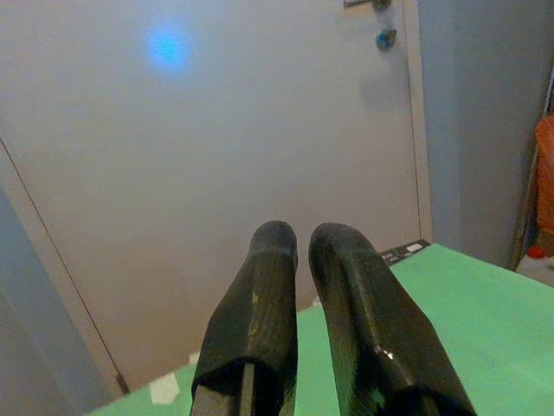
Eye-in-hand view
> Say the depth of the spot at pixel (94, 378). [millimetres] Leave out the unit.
879
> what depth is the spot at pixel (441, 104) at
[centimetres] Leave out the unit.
90.7
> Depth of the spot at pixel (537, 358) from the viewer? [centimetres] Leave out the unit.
37.8
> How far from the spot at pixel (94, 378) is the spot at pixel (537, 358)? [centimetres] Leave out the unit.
93.2
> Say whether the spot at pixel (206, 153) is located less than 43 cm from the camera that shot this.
no
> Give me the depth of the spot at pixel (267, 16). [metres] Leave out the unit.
0.725
